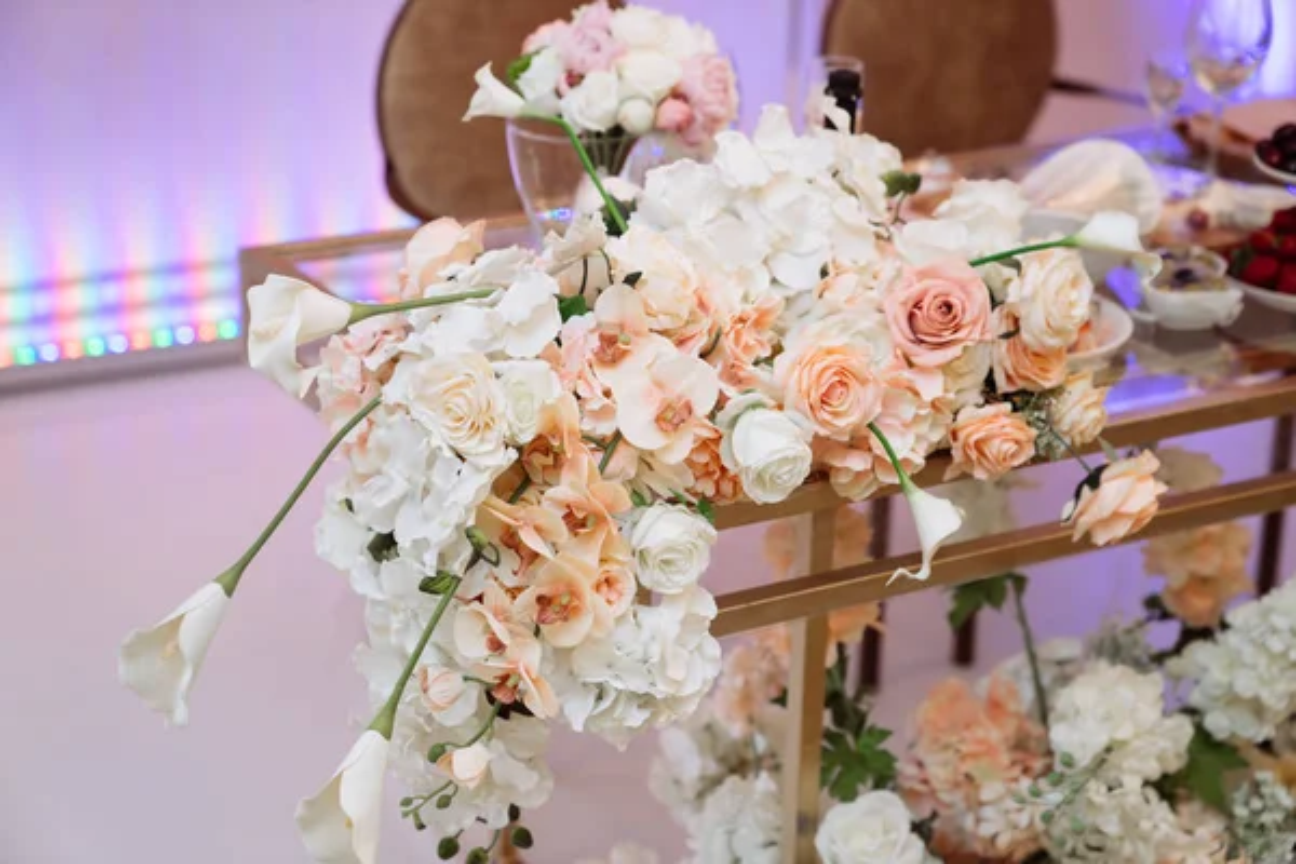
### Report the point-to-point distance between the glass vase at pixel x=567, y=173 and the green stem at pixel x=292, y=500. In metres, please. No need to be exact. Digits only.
0.9

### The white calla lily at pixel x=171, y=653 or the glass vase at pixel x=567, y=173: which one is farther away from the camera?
glass vase

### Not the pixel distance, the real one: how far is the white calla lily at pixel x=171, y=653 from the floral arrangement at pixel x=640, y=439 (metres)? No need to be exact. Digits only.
0.4

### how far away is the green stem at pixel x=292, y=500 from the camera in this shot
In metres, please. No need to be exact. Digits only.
1.9

